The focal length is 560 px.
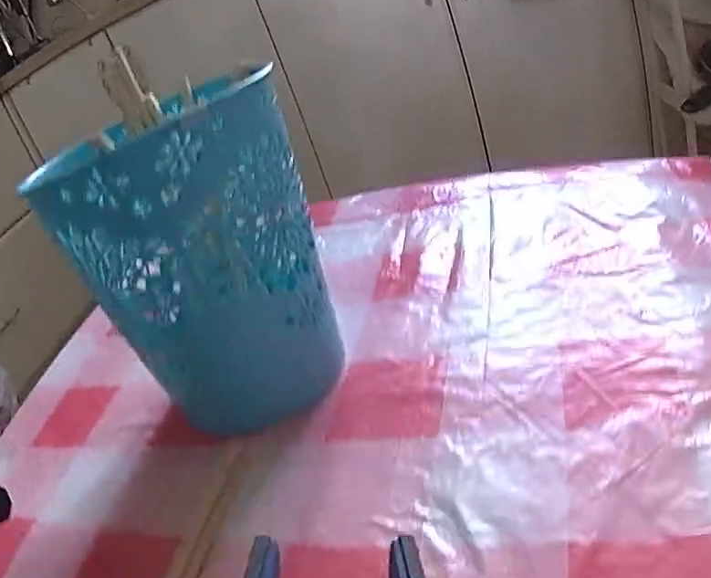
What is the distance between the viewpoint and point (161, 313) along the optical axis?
230mm

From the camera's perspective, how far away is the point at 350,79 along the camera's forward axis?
115.5 cm

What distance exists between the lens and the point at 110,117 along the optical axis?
1.280 metres

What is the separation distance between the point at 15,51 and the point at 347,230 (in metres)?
1.794

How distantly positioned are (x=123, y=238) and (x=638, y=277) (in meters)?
0.261

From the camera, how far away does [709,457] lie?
0.586ft

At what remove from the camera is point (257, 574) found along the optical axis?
9.6 centimetres

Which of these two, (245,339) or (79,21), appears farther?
(79,21)

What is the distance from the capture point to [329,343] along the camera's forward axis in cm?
28.6

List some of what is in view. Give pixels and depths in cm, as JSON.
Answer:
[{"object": "basket", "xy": [200, 264], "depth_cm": 22.1}]

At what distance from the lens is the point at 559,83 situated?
3.475 ft

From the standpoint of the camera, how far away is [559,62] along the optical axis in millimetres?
1036

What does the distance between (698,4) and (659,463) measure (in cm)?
105.6

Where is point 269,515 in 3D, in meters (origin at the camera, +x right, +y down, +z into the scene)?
(-0.037, 0.096, 0.225)

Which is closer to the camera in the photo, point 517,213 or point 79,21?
point 517,213

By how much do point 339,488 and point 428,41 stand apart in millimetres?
1051

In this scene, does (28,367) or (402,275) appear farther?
(28,367)

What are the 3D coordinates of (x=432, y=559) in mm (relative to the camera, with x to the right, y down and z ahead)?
(29, 96, 184)
